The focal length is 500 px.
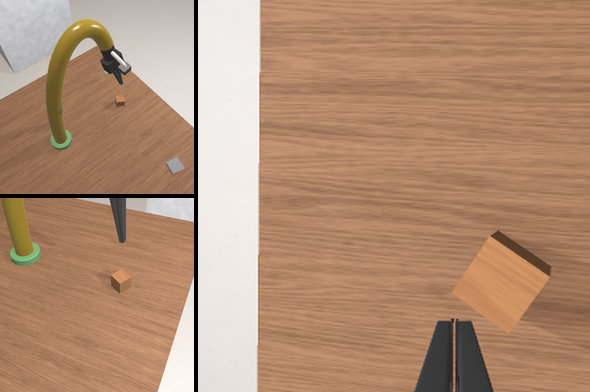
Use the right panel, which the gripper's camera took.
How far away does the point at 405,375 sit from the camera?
31.0cm

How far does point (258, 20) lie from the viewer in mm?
1091

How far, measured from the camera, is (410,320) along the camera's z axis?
30.9cm

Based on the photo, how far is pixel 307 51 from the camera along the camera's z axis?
1.077ft

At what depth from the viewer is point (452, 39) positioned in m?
0.299

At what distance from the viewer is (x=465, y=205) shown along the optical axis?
297 millimetres
